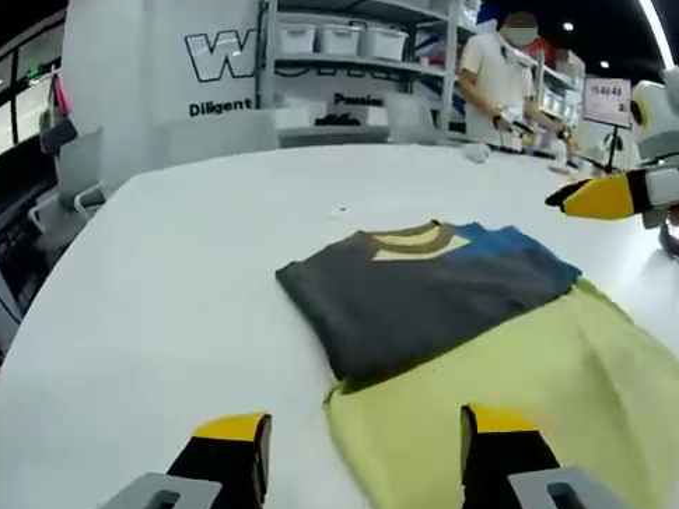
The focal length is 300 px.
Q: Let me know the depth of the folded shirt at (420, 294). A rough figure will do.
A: It's roughly 26cm from the lens.
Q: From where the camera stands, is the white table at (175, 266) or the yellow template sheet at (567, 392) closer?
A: Closer: the yellow template sheet
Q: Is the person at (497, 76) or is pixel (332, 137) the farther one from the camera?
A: Pixel (332, 137).
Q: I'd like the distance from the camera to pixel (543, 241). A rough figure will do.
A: Estimated at 39cm.
